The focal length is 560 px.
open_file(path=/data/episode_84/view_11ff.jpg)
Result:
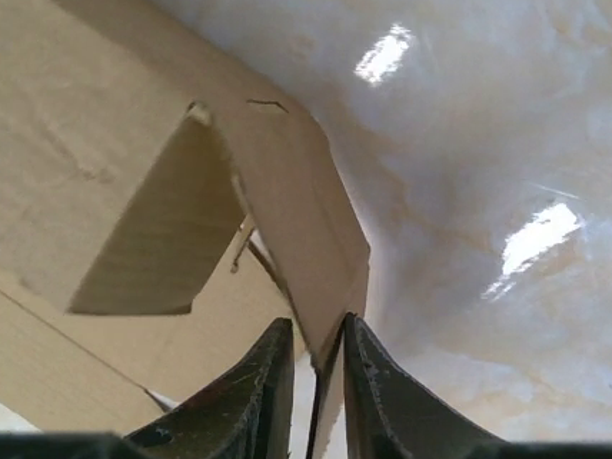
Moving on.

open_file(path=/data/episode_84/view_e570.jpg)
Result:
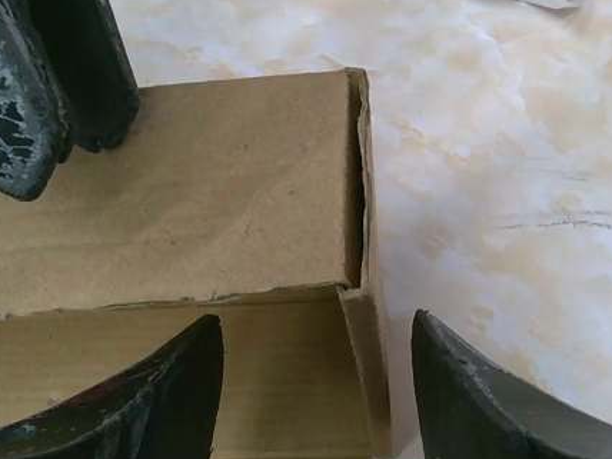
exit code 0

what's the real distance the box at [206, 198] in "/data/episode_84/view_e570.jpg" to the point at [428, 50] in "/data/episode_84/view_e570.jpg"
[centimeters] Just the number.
16

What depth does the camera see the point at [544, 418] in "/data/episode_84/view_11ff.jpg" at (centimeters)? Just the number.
20

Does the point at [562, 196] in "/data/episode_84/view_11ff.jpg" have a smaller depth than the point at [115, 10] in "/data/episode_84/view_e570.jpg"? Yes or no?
yes

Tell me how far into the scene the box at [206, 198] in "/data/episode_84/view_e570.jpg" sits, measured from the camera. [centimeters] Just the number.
10

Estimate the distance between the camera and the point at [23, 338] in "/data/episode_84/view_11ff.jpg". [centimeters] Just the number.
24

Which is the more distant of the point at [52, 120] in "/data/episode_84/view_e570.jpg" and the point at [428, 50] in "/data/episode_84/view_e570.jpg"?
point at [428, 50] in "/data/episode_84/view_e570.jpg"

